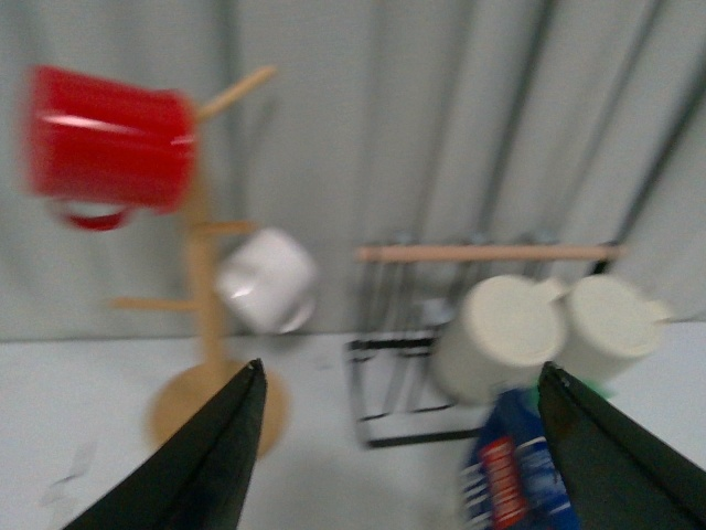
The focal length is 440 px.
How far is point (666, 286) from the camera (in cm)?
53.3
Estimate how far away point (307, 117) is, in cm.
33.0
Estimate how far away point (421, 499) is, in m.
0.369
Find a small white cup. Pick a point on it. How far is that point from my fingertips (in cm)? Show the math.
Where the fingertips would meet: pixel (391, 364), depth ≈ 10.2 cm
Small white cup: pixel (266, 281), depth ≈ 34.2 cm
Forward = object depth − fingertip depth = 34.2 − 10.2 = 24.0 cm
Right of the fingertips ≈ -7.6 cm
Down from the fingertips ≈ -1.4 cm
Distance = √(forward² + right² + down²) = √(24.0² + (-7.6)² + (-1.4)²) = 25.2 cm
